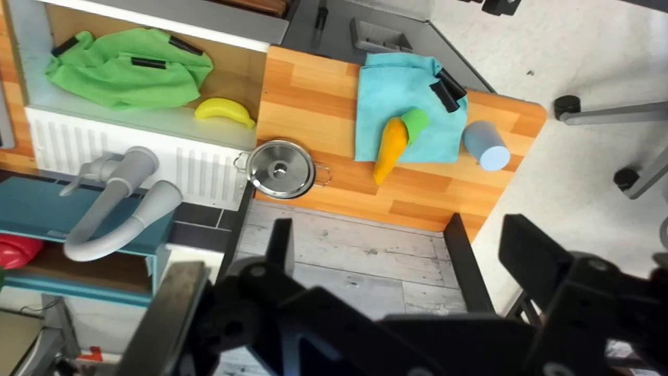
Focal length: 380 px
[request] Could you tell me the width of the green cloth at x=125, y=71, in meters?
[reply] Maybe 0.118 meters.
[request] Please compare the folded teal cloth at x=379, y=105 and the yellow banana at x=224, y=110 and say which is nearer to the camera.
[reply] The nearer one is the folded teal cloth.
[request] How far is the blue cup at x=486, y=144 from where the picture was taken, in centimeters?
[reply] Maybe 50.0 centimeters.
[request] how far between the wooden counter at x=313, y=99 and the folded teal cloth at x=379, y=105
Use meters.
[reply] 0.090 meters
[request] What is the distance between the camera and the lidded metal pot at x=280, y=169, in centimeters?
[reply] Looks like 55.5 centimeters.
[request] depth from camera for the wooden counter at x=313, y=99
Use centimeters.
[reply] Its depth is about 52.2 centimeters.
